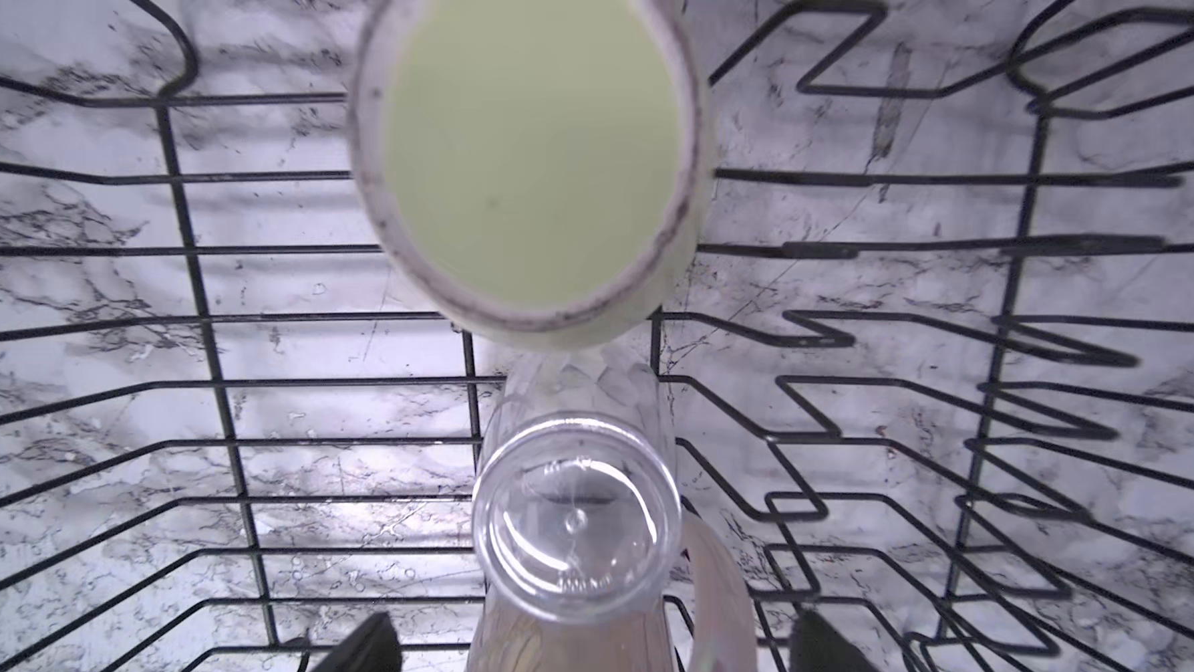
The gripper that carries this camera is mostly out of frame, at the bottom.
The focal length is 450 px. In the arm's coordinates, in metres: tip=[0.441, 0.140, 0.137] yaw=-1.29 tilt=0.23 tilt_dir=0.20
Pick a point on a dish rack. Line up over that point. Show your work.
Dish rack: at (1048, 410)
Where the gripper would land: (584, 559)
Error right in the image ≈ 0.229 m
Error up in the image ≈ 0.008 m
Image right, in the arm's axes = (cos(yaw), sin(yaw)) = (cos(-1.29), sin(-1.29)) = (0.277, -0.961)
Image up, in the arm's axes = (-sin(yaw), cos(yaw)) = (0.961, 0.277)
Move = error right × image right + error up × image up = 0.229 × (0.277, -0.961) + 0.008 × (0.961, 0.277) = (0.071, -0.218) m
Target = tip + move = (0.441, 0.140) + (0.071, -0.218) = (0.512, -0.078) m
Length of the move = √(0.071² + (-0.218)²) = 0.229 m
Already lined up (within 0.02 m)? 0.229 ≥ 0.02, so no
